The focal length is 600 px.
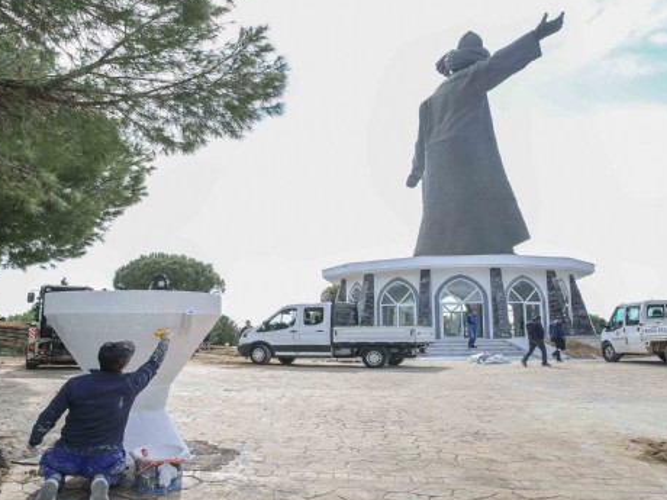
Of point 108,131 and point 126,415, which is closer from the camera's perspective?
point 126,415

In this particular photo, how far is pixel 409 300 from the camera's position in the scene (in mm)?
26137

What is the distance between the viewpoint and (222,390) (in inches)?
395

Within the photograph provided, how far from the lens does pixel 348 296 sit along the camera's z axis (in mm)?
28678

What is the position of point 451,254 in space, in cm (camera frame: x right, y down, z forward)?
(545, 20, 2788)

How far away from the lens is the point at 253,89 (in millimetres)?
5173

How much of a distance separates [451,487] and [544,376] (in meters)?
10.1

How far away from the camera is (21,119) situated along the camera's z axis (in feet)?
16.3

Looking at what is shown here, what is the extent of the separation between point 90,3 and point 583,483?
15.6 ft

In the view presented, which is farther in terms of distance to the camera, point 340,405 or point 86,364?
point 340,405

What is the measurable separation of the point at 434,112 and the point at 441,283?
9.31 metres

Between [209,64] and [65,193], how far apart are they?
6.10m

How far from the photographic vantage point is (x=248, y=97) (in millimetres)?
5181

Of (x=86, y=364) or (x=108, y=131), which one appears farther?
(x=108, y=131)

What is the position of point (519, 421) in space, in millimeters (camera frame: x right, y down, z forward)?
(2107, 1937, 6859)

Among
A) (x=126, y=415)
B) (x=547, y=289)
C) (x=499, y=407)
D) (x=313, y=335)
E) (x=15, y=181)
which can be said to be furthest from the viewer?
(x=547, y=289)

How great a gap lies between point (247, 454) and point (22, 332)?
2317cm

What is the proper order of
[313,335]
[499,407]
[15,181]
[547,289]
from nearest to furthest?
[15,181] < [499,407] < [313,335] < [547,289]

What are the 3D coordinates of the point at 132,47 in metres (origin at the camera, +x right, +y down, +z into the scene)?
(-1.57, -1.59, 4.64)

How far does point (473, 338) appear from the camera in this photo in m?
22.9

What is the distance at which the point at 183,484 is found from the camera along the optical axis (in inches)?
156

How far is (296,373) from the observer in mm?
14320

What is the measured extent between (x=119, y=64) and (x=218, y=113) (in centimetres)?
88
